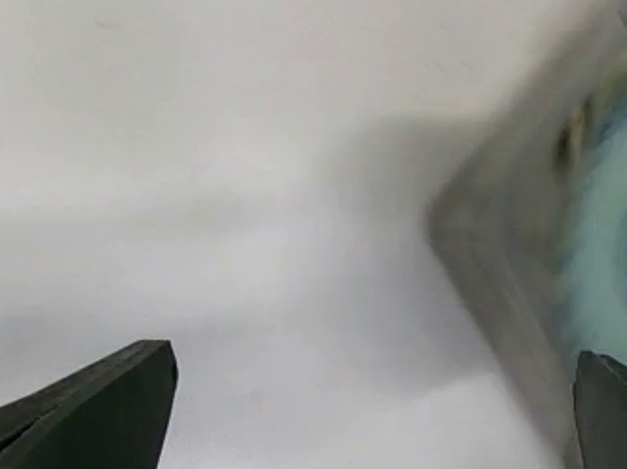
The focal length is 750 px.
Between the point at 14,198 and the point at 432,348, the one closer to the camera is the point at 14,198.
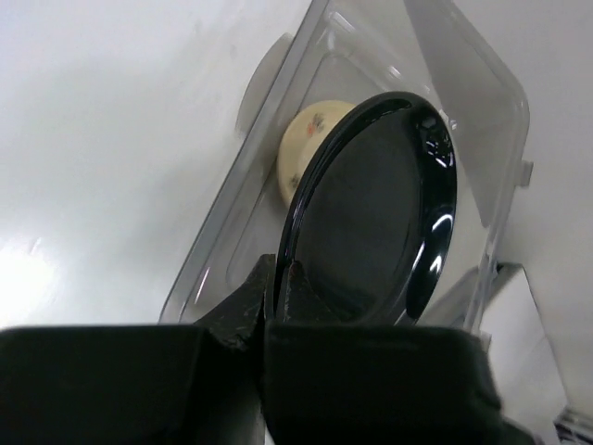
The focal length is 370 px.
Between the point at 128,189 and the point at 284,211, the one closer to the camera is the point at 128,189.
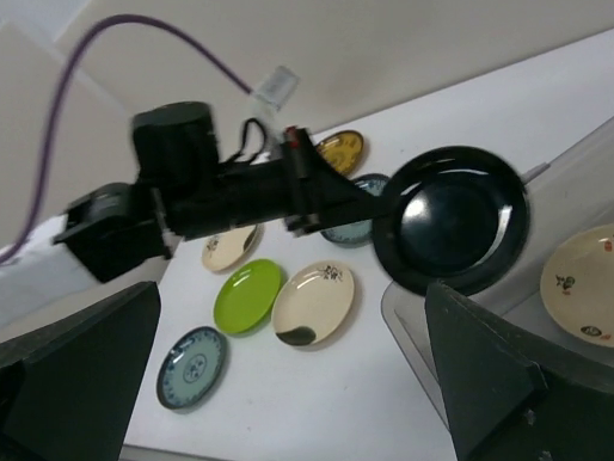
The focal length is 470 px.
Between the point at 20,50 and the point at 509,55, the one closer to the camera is the point at 509,55.
